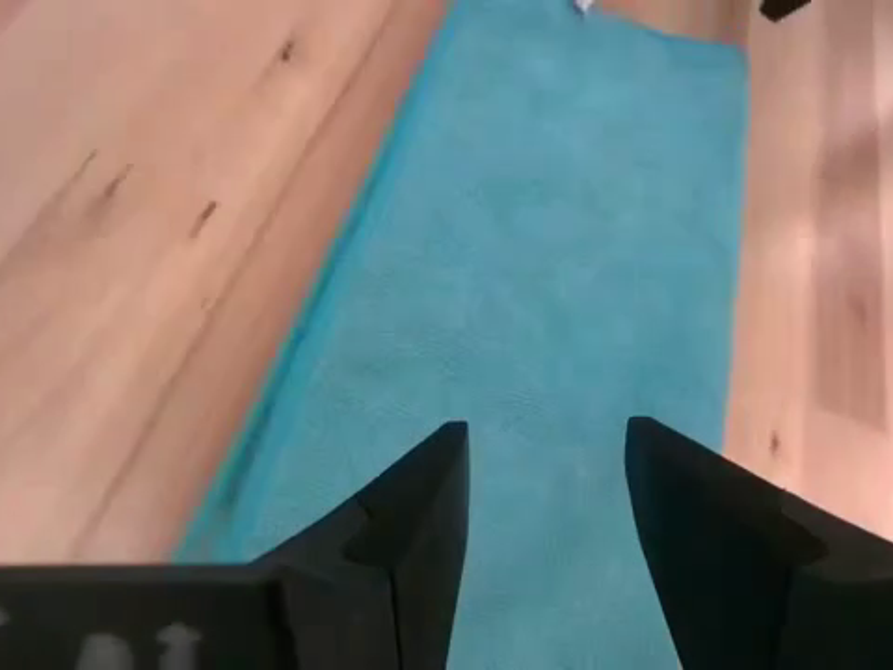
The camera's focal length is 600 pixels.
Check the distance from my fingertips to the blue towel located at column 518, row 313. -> 0.106 meters.
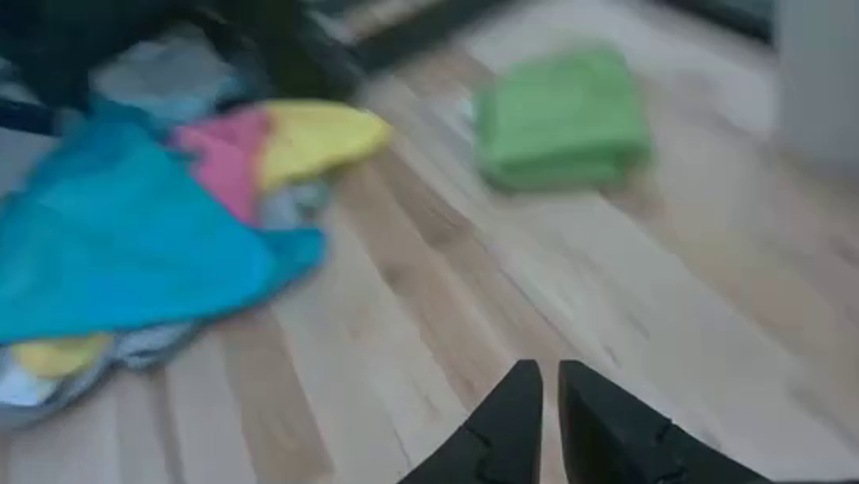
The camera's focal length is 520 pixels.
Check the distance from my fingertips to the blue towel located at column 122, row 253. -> 0.440 meters.
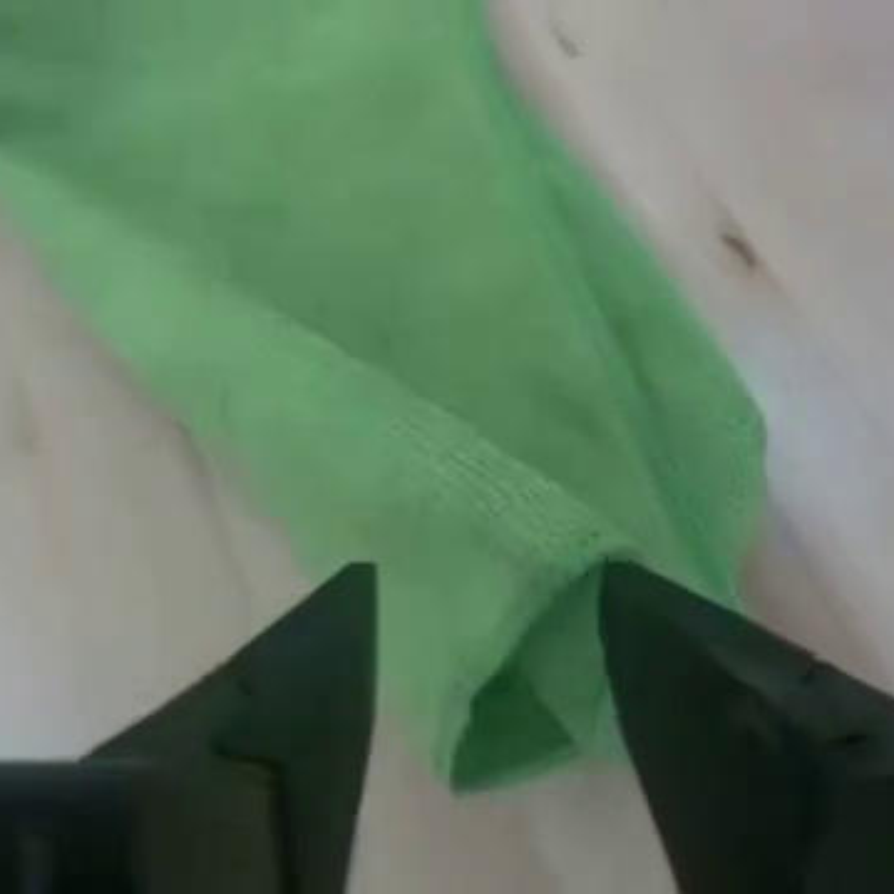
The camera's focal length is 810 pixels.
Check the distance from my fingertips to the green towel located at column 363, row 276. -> 0.117 meters.
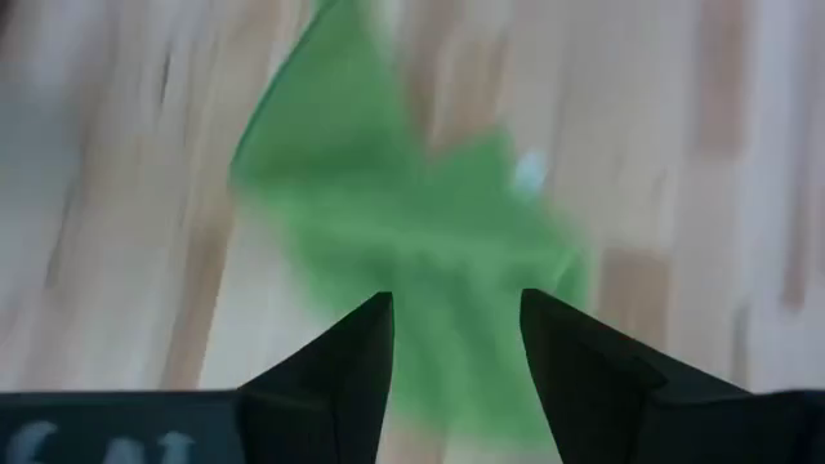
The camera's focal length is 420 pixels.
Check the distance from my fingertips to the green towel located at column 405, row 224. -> 0.191 meters.
